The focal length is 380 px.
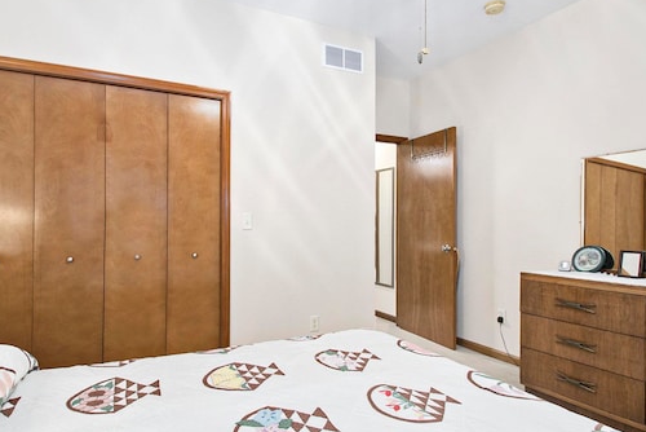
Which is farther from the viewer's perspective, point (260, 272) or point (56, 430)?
point (260, 272)

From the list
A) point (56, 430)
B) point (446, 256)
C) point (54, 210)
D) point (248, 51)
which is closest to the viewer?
point (56, 430)

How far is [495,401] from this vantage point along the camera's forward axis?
3.89 feet

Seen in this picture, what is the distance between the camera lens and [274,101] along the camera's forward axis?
287 cm

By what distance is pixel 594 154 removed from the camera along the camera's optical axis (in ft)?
9.18

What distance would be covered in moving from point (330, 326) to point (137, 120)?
2075 mm

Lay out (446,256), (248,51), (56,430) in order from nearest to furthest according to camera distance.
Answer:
(56,430), (248,51), (446,256)

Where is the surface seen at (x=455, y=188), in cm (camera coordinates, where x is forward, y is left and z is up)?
(364, -122, 26)

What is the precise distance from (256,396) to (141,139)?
194 centimetres

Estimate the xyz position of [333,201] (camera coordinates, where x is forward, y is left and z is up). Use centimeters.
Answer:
(312, -8, 12)

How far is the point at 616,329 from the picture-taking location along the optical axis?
221 cm

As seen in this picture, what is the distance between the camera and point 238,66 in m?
2.75

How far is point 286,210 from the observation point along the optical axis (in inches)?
114

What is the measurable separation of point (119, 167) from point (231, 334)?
4.49 ft

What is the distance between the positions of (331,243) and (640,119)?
219 cm

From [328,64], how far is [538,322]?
2.43 m

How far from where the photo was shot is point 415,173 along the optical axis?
162 inches

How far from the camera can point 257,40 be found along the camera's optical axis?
282 cm

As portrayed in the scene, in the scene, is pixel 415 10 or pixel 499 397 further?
pixel 415 10

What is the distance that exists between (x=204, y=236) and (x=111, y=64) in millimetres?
1254

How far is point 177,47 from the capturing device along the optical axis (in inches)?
100

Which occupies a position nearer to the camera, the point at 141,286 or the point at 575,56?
the point at 141,286

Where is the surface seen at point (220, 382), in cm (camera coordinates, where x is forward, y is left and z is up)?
(127, 35, -56)
